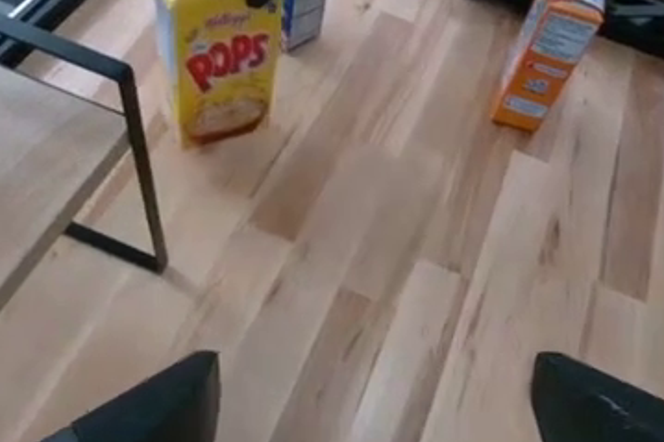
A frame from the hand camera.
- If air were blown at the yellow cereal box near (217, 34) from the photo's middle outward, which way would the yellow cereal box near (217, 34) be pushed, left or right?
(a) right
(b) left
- (b) left
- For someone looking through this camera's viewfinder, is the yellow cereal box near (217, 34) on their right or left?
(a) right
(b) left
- (b) left
